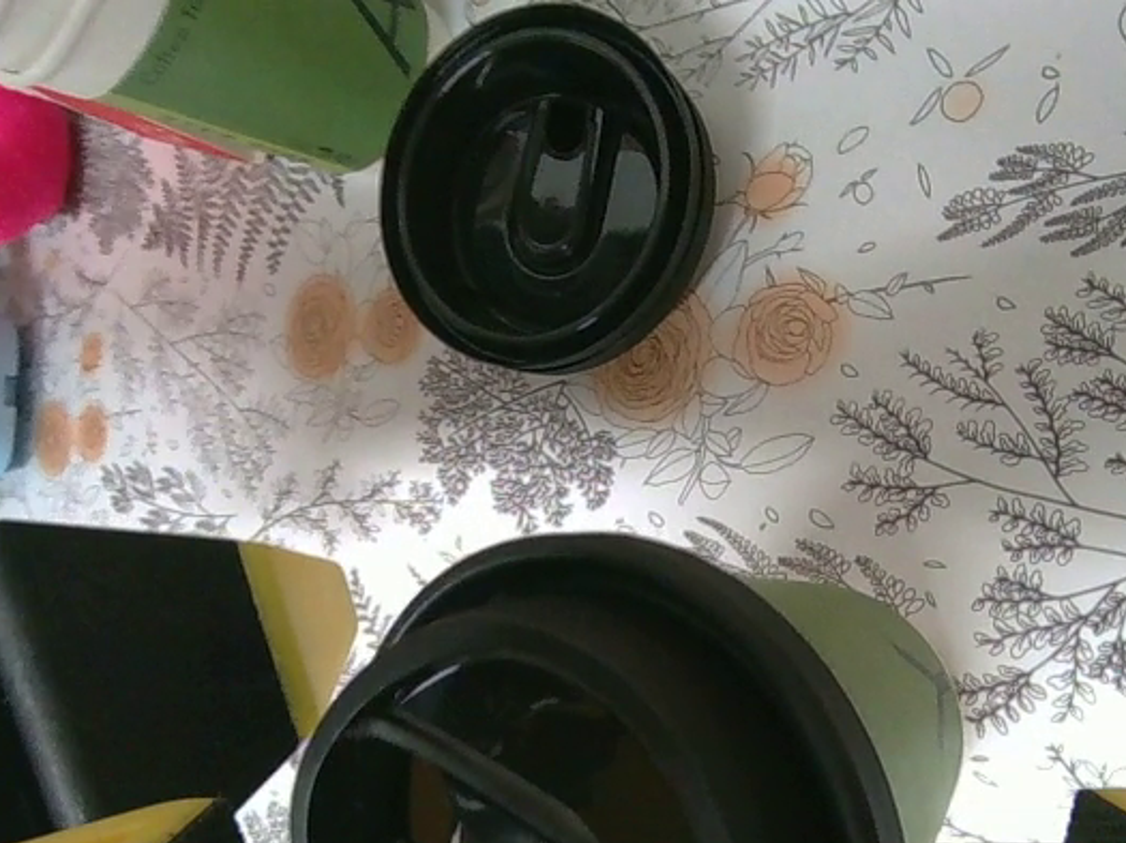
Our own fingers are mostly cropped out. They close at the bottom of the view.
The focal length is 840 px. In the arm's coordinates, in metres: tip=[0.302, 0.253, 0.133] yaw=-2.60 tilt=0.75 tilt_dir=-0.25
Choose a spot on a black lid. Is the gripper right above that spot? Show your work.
Black lid: at (552, 176)
Spot straight below the gripper: (696, 813)
Offset right in the image ≈ -0.089 m
Offset up in the image ≈ 0.136 m
Image right, in the arm's axes = (cos(yaw), sin(yaw)) = (cos(-2.60), sin(-2.60)) = (-0.857, -0.516)
Image up, in the arm's axes = (-sin(yaw), cos(yaw)) = (0.516, -0.857)
Move = offset right × image right + offset up × image up = -0.089 × (-0.857, -0.516) + 0.136 × (0.516, -0.857) = (0.146, -0.071) m
Target = tip + move = (0.302, 0.253) + (0.146, -0.071) = (0.448, 0.182) m
Length of the move = √(0.146² + (-0.071)²) = 0.162 m
Lined up (within 0.02 m)? 0.162 ≥ 0.02, so no
